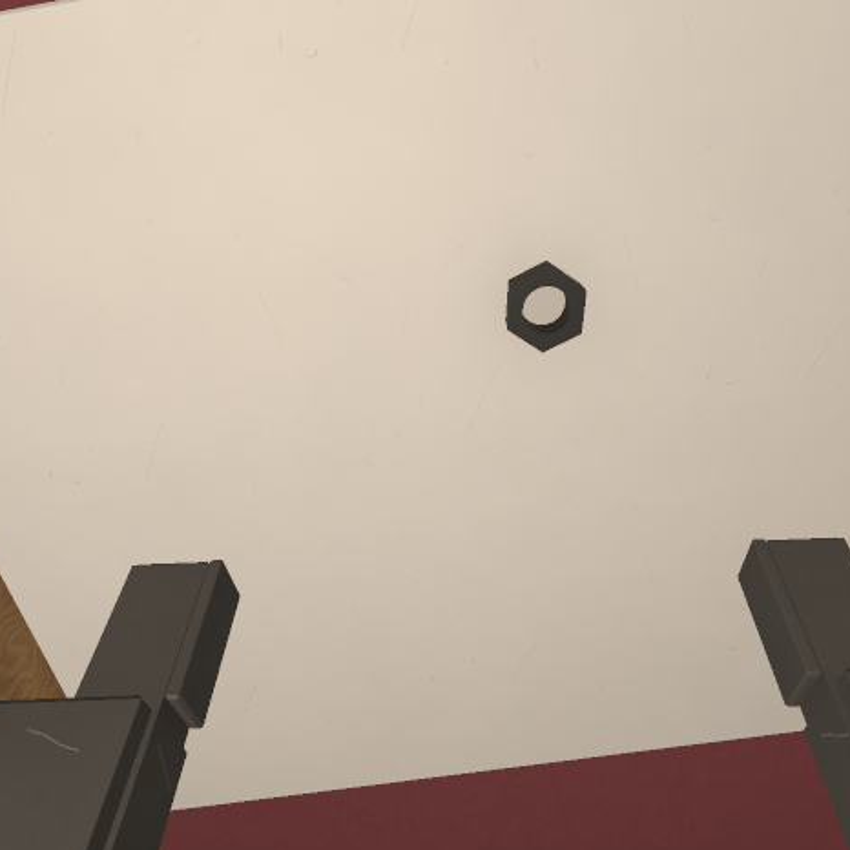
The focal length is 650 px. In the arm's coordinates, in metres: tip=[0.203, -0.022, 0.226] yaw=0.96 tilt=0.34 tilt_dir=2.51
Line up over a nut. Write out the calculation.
Nut: pixel (557, 327)
Going straight down, the gripper lands at: (472, 291)
Offset right in the picture ~ 0.043 m
Offset up in the picture ~ -0.018 m
Picture right, in the arm's axes = (cos(yaw), sin(yaw)) = (cos(0.96), sin(0.96)) = (0.574, 0.819)
Picture up, in the arm's axes = (-sin(yaw), cos(yaw)) = (-0.819, 0.574)
Move = offset right * picture right + offset up * picture up = 0.043 * (0.574, 0.819) + (-0.018) * (-0.819, 0.574) = (0.039, 0.025) m
Goal = tip + move = (0.203, -0.022) + (0.039, 0.025) = (0.242, 0.003) m
Length of the move = sqrt(0.039**2 + 0.025**2) = 0.046 m
Lined up already (within 0.02 m)? 0.046 >= 0.02, so no
